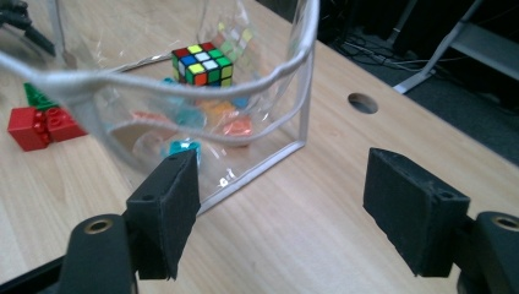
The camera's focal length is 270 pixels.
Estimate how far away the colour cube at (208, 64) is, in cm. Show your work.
Actual size: about 7.2 cm
Edges: (173, 64), (231, 64)
Size in the image = 231 - 173 = 58 px
Depth = focal length * actual size / size in the image = 270 * 7.2 / 58 = 33.5 cm
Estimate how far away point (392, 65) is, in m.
1.890
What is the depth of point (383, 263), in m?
0.258
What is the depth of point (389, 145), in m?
0.369
